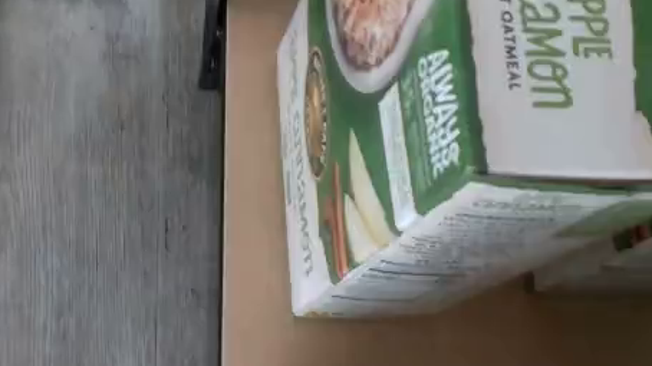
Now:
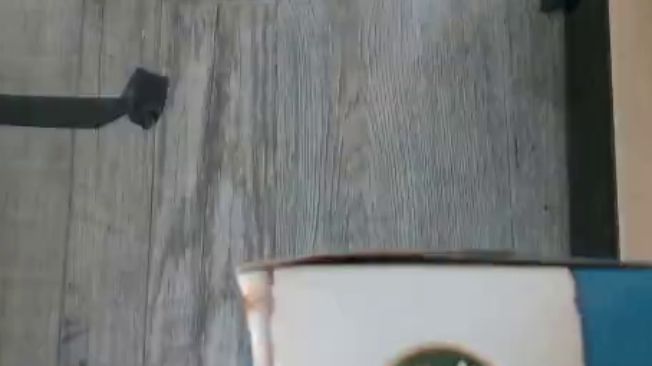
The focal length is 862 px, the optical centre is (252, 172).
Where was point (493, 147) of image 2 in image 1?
[142, 227]
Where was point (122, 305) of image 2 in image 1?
out of view
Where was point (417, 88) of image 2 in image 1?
[66, 165]
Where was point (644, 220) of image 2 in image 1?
[245, 300]
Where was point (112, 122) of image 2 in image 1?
out of view
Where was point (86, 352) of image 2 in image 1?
out of view
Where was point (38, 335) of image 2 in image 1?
out of view
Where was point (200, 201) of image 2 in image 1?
out of view
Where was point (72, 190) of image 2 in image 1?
out of view
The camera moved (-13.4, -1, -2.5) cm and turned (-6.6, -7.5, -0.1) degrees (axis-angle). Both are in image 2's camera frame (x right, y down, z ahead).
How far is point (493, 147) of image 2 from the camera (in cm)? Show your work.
Same point in image 1: (142, 227)
Lens distortion: small
Corrected for the turn = (142, 227) rotated by (6.6, 7.5, 0.1) degrees = (256, 127)
Disparity in x = 256 - 493 = -237 px
Pixels from centre = 256 - 252 = 4 px
Depth = (focal length * move right - pixels from centre * move ahead) / disparity = (862 * (-13.4) - 4 * (-2.5)) / (-237) = (-11550.8 - (-10)) / (-237) = -11540.8 / (-237) = 48.7 cm
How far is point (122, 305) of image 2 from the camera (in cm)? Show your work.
Same point in image 1: out of view, so can't triangulate
Depth: about 48.0 cm
